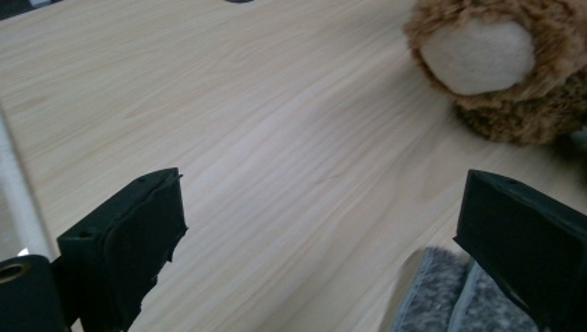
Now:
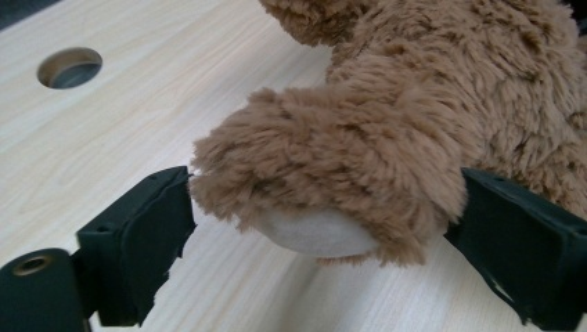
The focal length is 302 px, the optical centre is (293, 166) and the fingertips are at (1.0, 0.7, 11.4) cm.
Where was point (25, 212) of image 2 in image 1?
[211, 73]
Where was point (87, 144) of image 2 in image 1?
[253, 41]
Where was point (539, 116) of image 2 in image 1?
out of view
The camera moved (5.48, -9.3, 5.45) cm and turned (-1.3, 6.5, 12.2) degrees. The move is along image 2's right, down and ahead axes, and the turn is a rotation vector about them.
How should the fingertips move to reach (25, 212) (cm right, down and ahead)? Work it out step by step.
In image 1: (211, 73)
Lens distortion: small
Corrected for the turn = (211, 73) rotated by (1.3, -6.5, -12.2) degrees = (153, 86)
Shift in x = 153 − 25 = 128 px
Pixels from centre = 153 − 293 = -140 px
Depth = (focal length × move right − pixels from centre × move ahead) ÷ shift = (302 × 5.48 − (-140) × 5.45) ÷ 128 = (1654.96 − (-763)) ÷ 128 = 2417.96 ÷ 128 = 18.9 cm
Right of the camera ≈ -17.0 cm
Down from the camera ≈ 2.9 cm
Offset = (right, down, depth) − fingertips = (-17.0, 2.9, 18.9) − (1.0, 0.7, 11.4) = (-18.0, 2.2, 7.5) cm
If I closed now, would that point be between the fingertips? no
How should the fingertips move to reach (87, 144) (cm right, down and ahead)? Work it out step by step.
In image 1: (253, 41)
Lens distortion: small
Corrected for the turn = (253, 41) rotated by (1.3, -6.5, -12.2) degrees = (190, 45)
Shift in x = 190 − 87 = 103 px
Pixels from centre = 190 − 293 = -103 px
Depth = (focal length × move right − pixels from centre × move ahead) ÷ shift = (302 × 5.48 − (-103) × 5.45) ÷ 103 = (1654.96 − (-561.35)) ÷ 103 = 2216.31 ÷ 103 = 21.5 cm
Right of the camera = (x − centre x) × depth ÷ focal length = (87 − 293) × 21.5 ÷ 302 = -14.7 cm
Down from the camera = (y − centre y) × depth ÷ focal length = (144 − 166) × 21.5 ÷ 302 = -1.6 cm
Offset = (right, down, depth) − fingertips = (-14.7, -1.6, 21.5) − (1.0, 0.7, 11.4) = (-15.7, -2.3, 10.1) cm
If I closed now, would that point be between the fingertips? no
